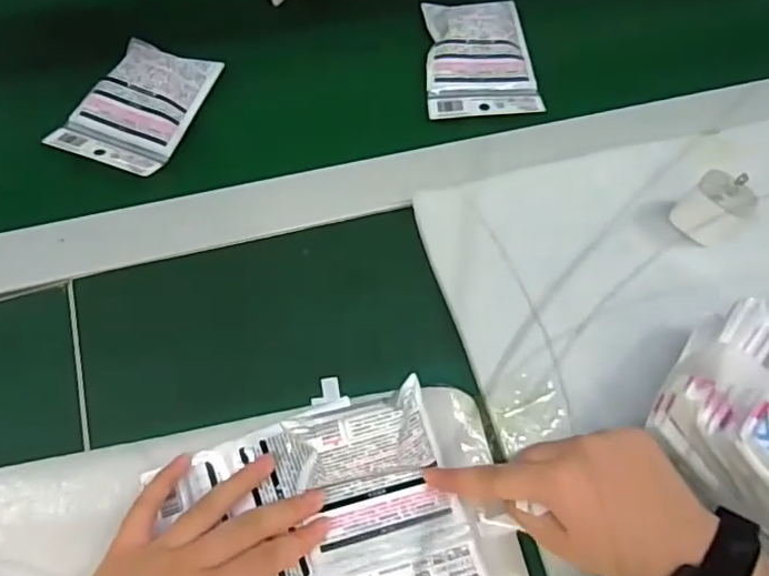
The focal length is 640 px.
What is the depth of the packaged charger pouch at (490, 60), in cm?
58.3
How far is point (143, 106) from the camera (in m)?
0.524
